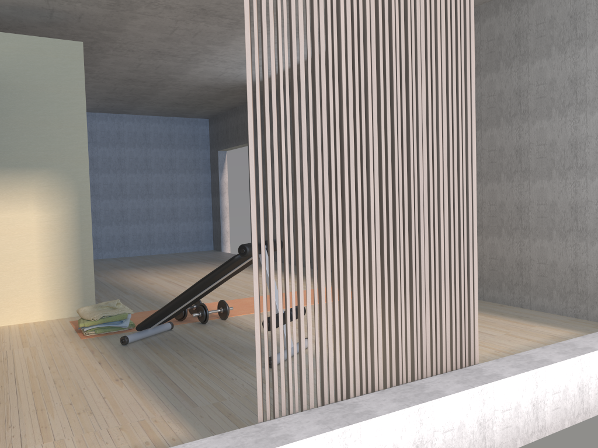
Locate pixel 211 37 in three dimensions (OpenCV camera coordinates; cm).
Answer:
(-92, -198, 549)

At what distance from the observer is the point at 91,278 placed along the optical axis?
482 centimetres

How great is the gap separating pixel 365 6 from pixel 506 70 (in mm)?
3114

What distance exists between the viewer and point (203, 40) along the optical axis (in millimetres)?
5597

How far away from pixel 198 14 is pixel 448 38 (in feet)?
10.8

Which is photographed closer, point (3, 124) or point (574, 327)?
point (574, 327)

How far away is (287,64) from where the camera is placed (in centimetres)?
180

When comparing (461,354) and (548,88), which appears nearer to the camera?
(461,354)

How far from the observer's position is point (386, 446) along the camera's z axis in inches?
70.8

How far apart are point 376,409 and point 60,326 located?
342 centimetres

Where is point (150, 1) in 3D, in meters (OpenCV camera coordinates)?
(-1.28, -1.93, 4.48)

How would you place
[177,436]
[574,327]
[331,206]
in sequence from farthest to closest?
1. [574,327]
2. [177,436]
3. [331,206]

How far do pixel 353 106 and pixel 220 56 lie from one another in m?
4.64

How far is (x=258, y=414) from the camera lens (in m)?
1.78

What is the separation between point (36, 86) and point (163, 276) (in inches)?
132

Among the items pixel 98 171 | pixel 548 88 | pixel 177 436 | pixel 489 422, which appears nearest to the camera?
pixel 489 422

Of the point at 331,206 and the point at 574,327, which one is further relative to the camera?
the point at 574,327

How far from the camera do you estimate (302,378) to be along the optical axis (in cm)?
186

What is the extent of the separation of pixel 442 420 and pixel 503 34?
383 cm

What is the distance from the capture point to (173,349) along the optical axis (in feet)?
11.8

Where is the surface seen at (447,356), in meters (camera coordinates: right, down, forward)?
(0.64, 0.57, 2.24)

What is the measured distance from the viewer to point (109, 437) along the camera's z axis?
2.26 metres

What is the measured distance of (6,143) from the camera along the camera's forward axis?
175 inches
